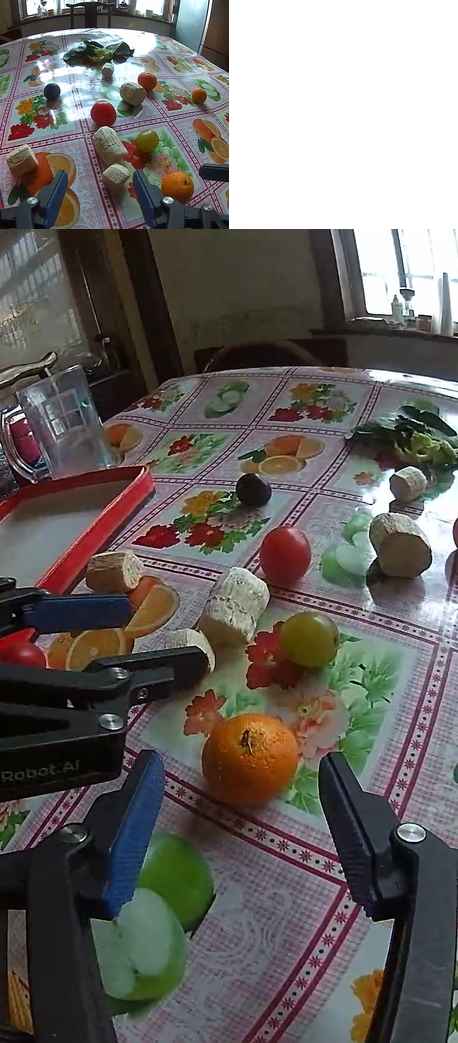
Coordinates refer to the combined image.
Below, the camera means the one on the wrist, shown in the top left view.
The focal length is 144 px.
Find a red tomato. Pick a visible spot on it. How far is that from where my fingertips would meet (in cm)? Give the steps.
Where the fingertips would meet: pixel (99, 172), depth ≈ 13.1 cm
Red tomato: pixel (103, 113), depth ≈ 17.0 cm
Ahead = object depth − fingertip depth = 17.0 − 13.1 = 3.9 cm
Right of the fingertips ≈ 0.4 cm
Down from the fingertips ≈ -6.1 cm
Distance = √(ahead² + right² + down²) = √(3.9² + 0.4² + (-6.1)²) = 7.3 cm
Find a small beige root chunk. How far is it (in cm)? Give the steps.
Location: (115, 177)
Edges: (107, 187), (123, 165)
Apparent span = √((123 − 107)² + (187 − 165)²) = 27 px
True span ≈ 2.5 cm
Depth = focal length × true span / apparent span = 144 × 2.5 / 27 = 13.3 cm
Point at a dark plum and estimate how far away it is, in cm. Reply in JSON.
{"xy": [52, 91], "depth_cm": 20.8}
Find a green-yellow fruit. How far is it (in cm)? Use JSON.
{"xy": [146, 141], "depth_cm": 15.1}
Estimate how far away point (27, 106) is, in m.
0.213
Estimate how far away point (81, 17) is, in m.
1.041
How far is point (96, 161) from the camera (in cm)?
15.5
